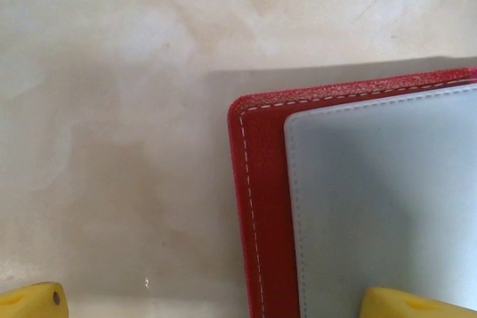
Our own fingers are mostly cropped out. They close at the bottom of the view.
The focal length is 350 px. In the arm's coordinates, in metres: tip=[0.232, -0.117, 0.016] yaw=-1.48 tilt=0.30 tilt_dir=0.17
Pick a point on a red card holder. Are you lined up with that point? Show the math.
Red card holder: at (256, 116)
Where the gripper would land: (213, 289)
Error right in the picture ≈ 0.012 m
Error up in the picture ≈ 0.049 m
Picture right, in the arm's axes = (cos(yaw), sin(yaw)) = (cos(-1.48), sin(-1.48)) = (0.091, -0.996)
Picture up, in the arm's axes = (-sin(yaw), cos(yaw)) = (0.996, 0.091)
Move = error right × picture right + error up × picture up = 0.012 × (0.091, -0.996) + 0.049 × (0.996, 0.091) = (0.050, -0.007) m
Goal = tip + move = (0.232, -0.117) + (0.050, -0.007) = (0.282, -0.124) m
Length of the move = √(0.050² + (-0.007)²) = 0.050 m
Lined up (within 0.02 m)? 0.050 ≥ 0.02, so no
